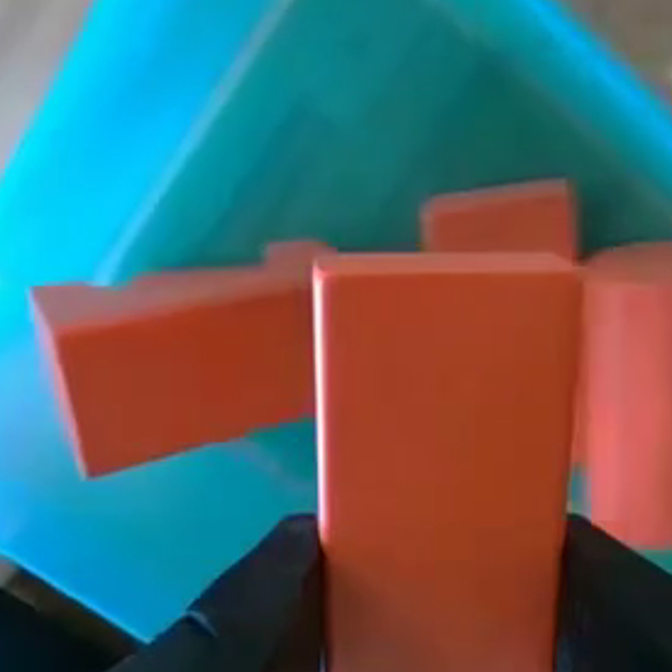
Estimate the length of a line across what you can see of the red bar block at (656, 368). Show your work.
Real size: about 6.6 cm
Opposite edges: (654, 548), (658, 245)
Apparent size = sqrt((658 - 654)^2 + (548 - 245)^2) = 303 px
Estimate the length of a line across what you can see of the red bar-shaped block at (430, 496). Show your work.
Real size: about 2.8 cm
Opposite edges: (321, 496), (565, 496)
Apparent size = 565 - 321 = 244 px
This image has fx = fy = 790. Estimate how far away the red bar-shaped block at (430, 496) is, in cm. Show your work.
Depth = focal length * real size / apparent size = 790 * 2.8 / 244 = 9.1 cm
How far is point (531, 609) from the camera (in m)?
0.095
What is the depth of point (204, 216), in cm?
18.2
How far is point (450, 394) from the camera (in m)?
0.089
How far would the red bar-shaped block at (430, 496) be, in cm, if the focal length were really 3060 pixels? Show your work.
Depth = focal length * real size / apparent size = 3060 * 2.8 / 244 = 35.1 cm
